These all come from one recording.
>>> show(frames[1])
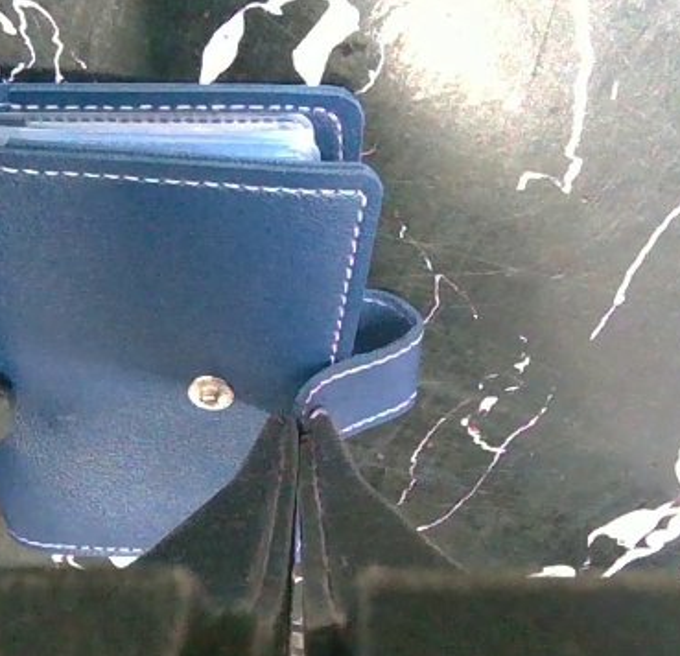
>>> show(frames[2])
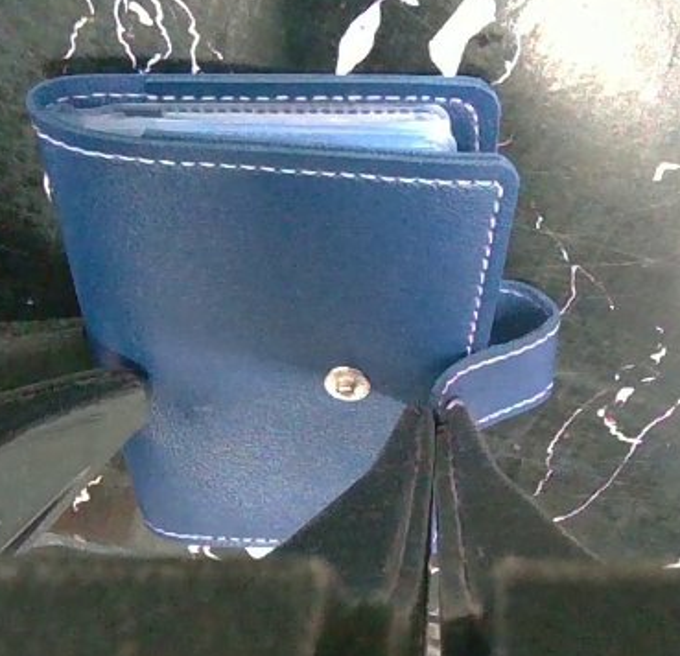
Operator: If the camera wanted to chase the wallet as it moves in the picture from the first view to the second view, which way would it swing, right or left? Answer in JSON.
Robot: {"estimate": "right"}
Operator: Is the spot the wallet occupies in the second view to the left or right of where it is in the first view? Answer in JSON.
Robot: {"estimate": "right"}
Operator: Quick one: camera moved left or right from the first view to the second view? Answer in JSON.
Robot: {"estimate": "left"}
